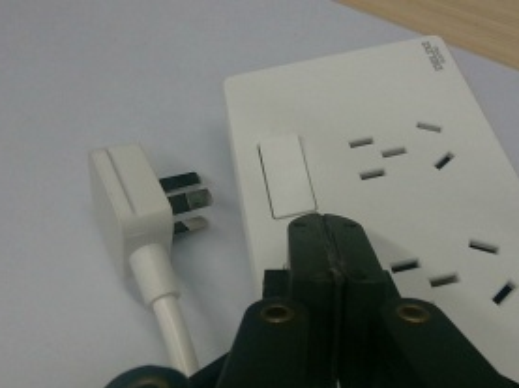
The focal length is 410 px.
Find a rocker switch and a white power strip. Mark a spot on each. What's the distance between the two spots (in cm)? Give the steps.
Rocker switch: at (287, 175), depth ≈ 13.0 cm
White power strip: at (413, 216), depth ≈ 12.2 cm
Gap in the image plane ≈ 4.0 cm
Depth gap = 13.0 - 12.2 = 0.8 cm
Distance = √(gap in the image plane² + depth gap²) = √(4.0² + 0.8²) = 4.1 cm
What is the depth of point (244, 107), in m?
0.14
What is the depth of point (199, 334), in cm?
13.3
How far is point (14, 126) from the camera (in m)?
0.18
